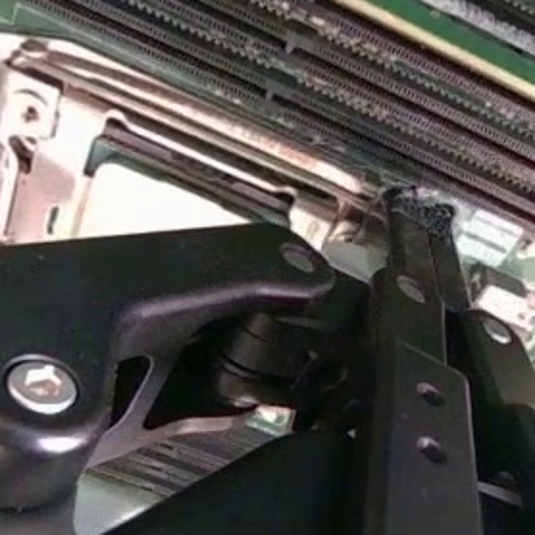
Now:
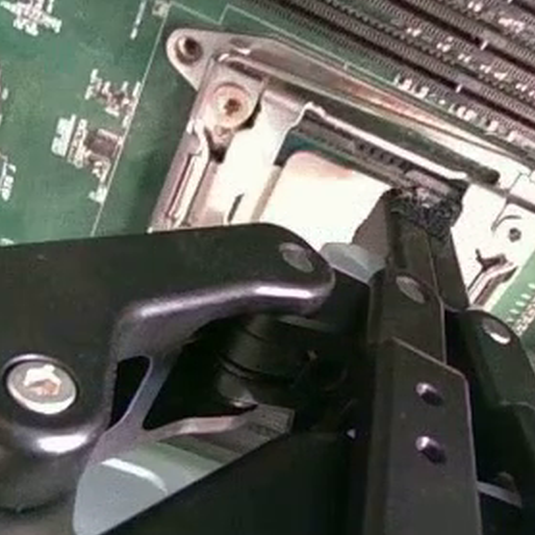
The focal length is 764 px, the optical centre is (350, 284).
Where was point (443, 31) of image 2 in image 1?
[246, 33]
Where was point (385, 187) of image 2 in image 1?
[211, 200]
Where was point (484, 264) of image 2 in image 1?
hidden
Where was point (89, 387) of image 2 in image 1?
on the gripper
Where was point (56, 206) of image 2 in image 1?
out of view
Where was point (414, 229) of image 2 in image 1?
on the gripper
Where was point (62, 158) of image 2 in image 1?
out of view
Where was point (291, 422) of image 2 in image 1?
on the gripper
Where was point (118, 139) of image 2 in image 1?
out of view
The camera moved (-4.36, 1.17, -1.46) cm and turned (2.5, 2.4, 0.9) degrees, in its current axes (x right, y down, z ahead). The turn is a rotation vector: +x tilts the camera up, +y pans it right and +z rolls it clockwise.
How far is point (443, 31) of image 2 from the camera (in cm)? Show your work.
Match in image 1: (246, 33)
Lens distortion: small
Corrected for the turn = (246, 33) rotated by (-2.5, -2.4, -0.9) degrees = (211, 70)
Disparity in x = 211 − 443 = -232 px
Pixels from centre = 211 − 350 = -139 px
Depth = (focal length × move right − pixels from centre × move ahead) ÷ disparity = (764 × (-4.36) − (-139) × (-1.46)) ÷ (-232) = (-3331.04 − 202.94) ÷ (-232) = -3533.98 ÷ (-232) = 15.2 cm
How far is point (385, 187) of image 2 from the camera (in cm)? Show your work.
Match in image 1: (211, 200)
Lens distortion: small
Corrected for the turn = (211, 200) rotated by (-2.5, -2.4, -0.9) degrees = (177, 235)
Disparity in x = 177 − 385 = -208 px
Pixels from centre = 177 − 350 = -173 px
Depth = (focal length × move right − pixels from centre × move ahead) ÷ disparity = (764 × (-4.36) − (-173) × (-1.46)) ÷ (-208) = (-3331.04 − 252.58) ÷ (-208) = -3583.62 ÷ (-208) = 17.2 cm
